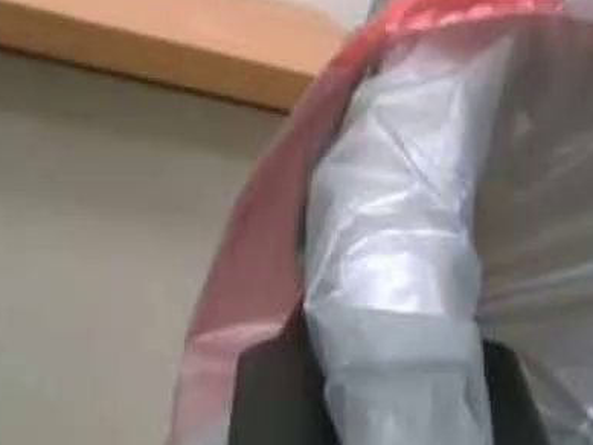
the surface at (118,38) depth from viewpoint (centimetres)	27
straight-line distance the surface at (118,38) to the surface at (189,140) (centimetres)	4
depth at the surface at (195,153) (centimetres)	29
the surface at (189,102) depth (from camera) (centimetres)	29
the surface at (113,400) z distance from camera (centimetres)	32
sensor-to-surface at (159,343) distance (centimetres)	31
the surface at (189,140) depth estimate (centimetres)	29
3D distance between the surface at (195,153) and the surface at (113,400) (centimetres)	9
